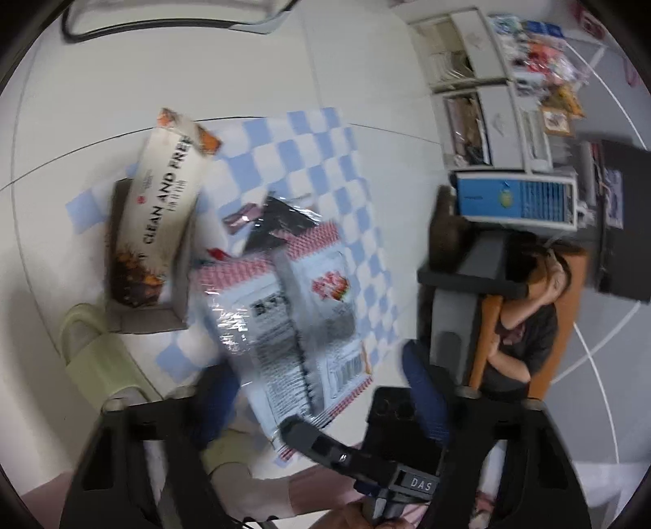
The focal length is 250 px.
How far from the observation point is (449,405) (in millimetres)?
74

